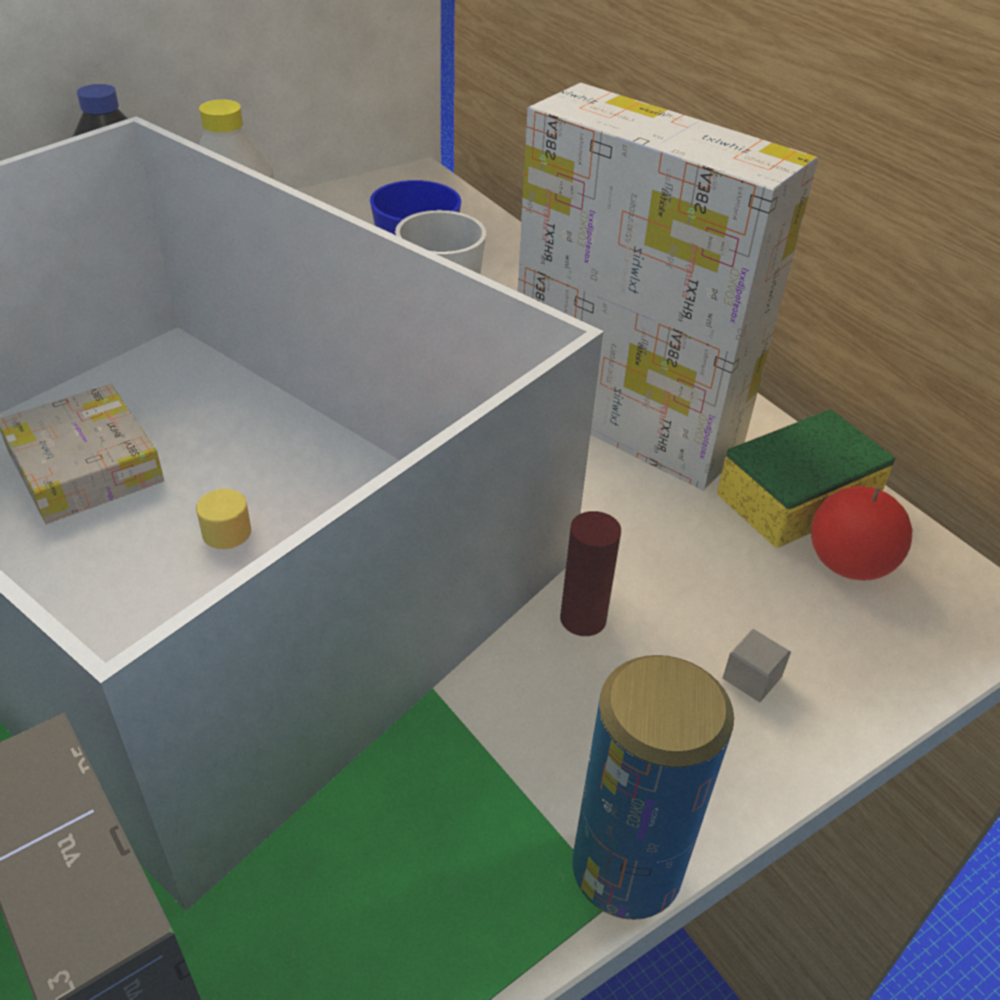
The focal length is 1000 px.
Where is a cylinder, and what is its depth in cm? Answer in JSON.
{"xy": [223, 518], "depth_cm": 61.2}
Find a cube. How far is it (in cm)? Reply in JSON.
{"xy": [756, 665], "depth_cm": 54.9}
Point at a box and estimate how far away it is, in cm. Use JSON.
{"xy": [662, 264], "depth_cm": 61.4}
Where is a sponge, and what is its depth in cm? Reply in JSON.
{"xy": [799, 473], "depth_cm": 64.6}
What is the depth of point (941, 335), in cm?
67.0
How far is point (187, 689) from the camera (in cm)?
38.6
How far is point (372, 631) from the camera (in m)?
0.477
